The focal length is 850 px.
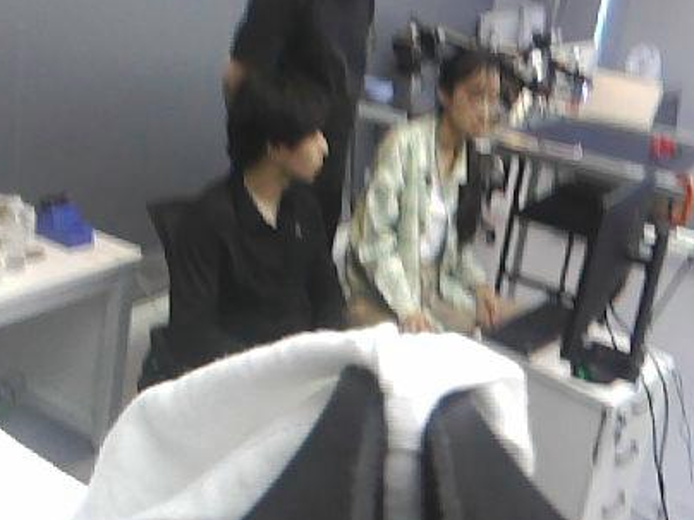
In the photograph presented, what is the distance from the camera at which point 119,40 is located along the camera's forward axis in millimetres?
2879

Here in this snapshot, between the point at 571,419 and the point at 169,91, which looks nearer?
the point at 571,419

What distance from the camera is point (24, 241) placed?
2.260 meters

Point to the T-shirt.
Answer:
[170,483]

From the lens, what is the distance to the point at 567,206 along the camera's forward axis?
2945 mm

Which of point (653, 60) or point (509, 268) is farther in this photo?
point (653, 60)

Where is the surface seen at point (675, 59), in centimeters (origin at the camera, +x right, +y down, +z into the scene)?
(194.3, -118.7, 487.6)

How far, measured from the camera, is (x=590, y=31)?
5010 millimetres

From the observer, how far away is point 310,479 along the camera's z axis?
0.291ft

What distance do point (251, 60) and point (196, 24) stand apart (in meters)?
1.242

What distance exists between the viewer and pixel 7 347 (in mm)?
2793

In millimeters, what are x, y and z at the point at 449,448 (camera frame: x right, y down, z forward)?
(11, 21, 94)

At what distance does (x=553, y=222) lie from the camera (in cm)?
283.6

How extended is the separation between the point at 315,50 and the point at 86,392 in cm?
127.4

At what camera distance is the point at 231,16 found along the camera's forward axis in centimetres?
327.9

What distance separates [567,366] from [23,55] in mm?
1843

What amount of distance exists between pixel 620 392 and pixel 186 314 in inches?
43.76
